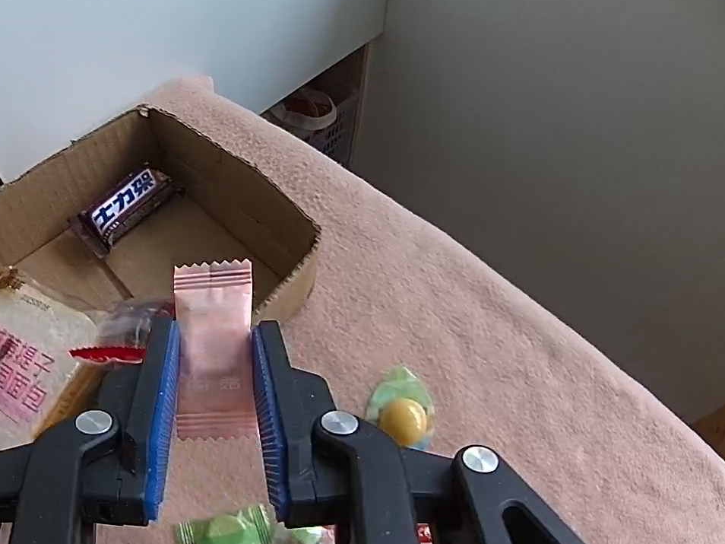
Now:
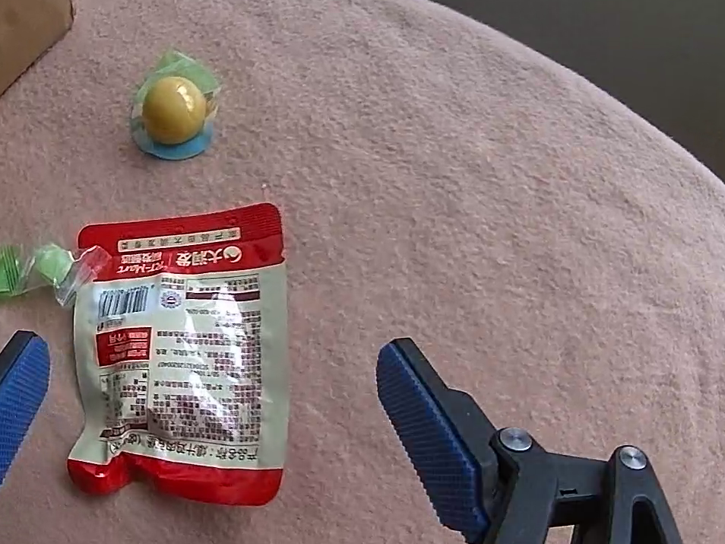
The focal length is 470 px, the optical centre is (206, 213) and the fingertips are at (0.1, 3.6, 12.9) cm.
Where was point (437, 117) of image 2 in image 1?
[559, 437]
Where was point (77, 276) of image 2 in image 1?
[322, 542]
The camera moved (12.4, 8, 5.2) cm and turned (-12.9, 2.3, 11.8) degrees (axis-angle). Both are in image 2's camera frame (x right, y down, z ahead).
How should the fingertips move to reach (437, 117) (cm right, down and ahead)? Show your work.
Same point in image 1: (559, 437)
Lens distortion: too large to triangulate
Depth ≈ 17.0 cm
Right of the camera ≈ 9.3 cm
Down from the camera ≈ -3.9 cm
From the fingertips = (right, down, depth) − fingertips = (9.3, -3.9, 17.0) − (0.1, 3.6, 12.9) = (9.2, -7.5, 4.1) cm
Between the fingers? no
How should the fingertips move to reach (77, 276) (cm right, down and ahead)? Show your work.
Same point in image 1: (322, 542)
Lens distortion: too large to triangulate
Depth ≈ 16.0 cm
Right of the camera = (x − centre x) × depth ÷ focal length = (77 − 206) × 16.0 ÷ 470 = -4.4 cm
Down from the camera = (y − centre y) × depth ÷ focal length = (276 − 213) × 16.0 ÷ 470 = 2.1 cm
From the fingertips = (right, down, depth) − fingertips = (-4.4, 2.1, 16.0) − (0.1, 3.6, 12.9) = (-4.5, -1.5, 3.1) cm
Between the fingers? no
